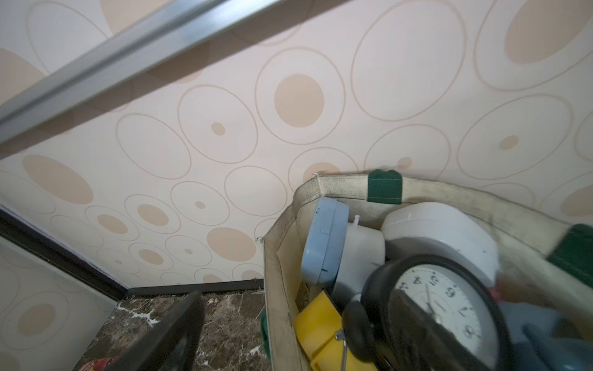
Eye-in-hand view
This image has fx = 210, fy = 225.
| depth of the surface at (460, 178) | 27.9 cm. |
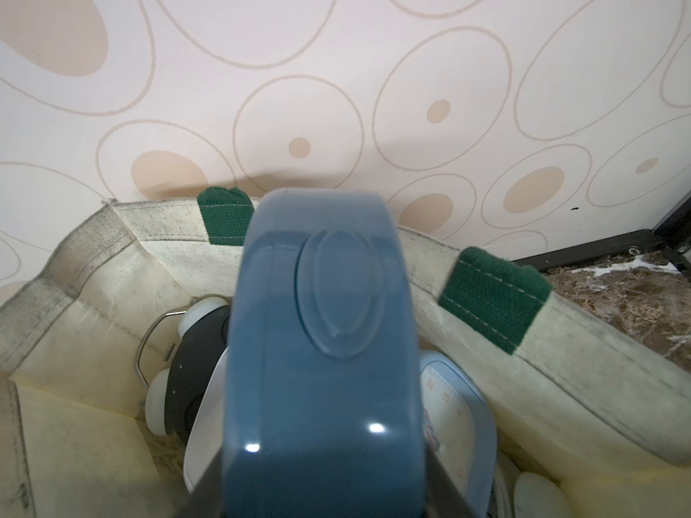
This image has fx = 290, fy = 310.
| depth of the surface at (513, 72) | 21.8 cm. |
